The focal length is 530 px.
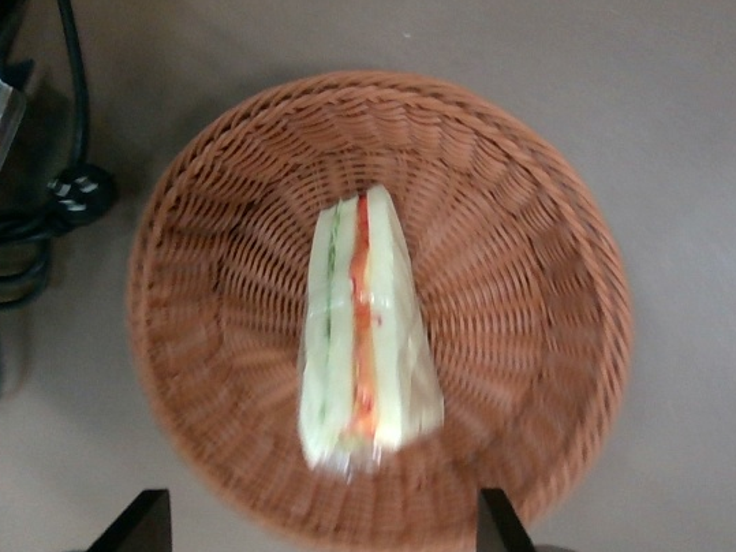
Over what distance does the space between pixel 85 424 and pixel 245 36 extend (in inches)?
11.93

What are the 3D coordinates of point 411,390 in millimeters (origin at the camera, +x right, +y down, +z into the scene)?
(24, 62, 284)

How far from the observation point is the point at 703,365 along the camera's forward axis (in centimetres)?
31.1

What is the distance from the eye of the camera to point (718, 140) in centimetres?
29.2

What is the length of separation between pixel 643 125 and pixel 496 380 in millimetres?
174

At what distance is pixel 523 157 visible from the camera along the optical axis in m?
0.278

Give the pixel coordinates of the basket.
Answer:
[531, 279]

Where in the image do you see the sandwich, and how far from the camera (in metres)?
(361,334), 0.282 metres

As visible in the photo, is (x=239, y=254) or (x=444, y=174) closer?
(x=444, y=174)

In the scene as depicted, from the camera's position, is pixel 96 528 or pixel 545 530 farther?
pixel 96 528

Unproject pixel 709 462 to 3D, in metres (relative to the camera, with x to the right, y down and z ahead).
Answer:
(0.218, 0.119, 0.319)

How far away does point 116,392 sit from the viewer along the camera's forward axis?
398mm

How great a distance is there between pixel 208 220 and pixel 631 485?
318 mm

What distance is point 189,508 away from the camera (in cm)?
40.2

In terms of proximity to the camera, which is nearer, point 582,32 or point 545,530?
point 582,32

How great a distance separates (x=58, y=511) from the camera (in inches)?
16.78

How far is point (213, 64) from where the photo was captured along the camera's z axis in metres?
0.345

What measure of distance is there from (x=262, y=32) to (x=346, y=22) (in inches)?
2.07

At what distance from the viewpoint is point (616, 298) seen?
0.276m
